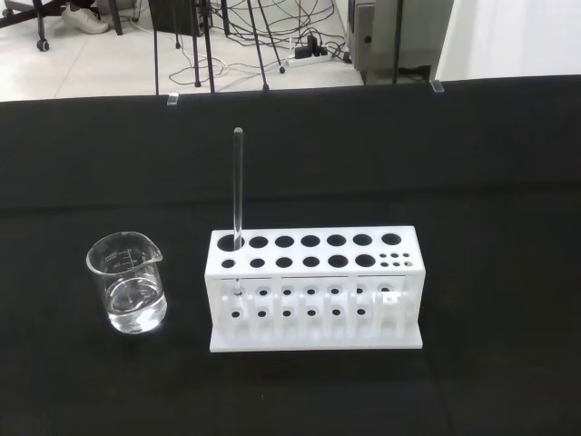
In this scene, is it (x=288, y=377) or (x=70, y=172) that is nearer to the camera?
(x=288, y=377)

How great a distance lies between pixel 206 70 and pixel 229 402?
8.063 feet

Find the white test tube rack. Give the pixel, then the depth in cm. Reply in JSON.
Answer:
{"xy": [313, 286], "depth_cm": 58.3}

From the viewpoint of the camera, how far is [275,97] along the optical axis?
1037 millimetres

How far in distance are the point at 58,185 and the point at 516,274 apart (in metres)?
0.656

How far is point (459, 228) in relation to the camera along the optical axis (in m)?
0.747

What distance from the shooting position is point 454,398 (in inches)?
21.91

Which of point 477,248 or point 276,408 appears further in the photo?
point 477,248

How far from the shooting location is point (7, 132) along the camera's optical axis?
0.966m

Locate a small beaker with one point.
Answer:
(128, 282)

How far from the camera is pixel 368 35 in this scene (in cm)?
234.6

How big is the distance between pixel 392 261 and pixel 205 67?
244.2cm

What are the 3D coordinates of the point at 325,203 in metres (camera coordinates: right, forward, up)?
(0.046, 0.794, 0.022)

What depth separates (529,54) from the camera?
140.3 cm

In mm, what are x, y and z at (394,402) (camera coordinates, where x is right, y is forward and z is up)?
(100, 554, -183)

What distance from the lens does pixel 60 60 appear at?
2.927m

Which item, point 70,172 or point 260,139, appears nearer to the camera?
point 70,172

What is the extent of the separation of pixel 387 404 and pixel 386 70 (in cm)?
214.0

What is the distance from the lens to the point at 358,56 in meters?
2.402
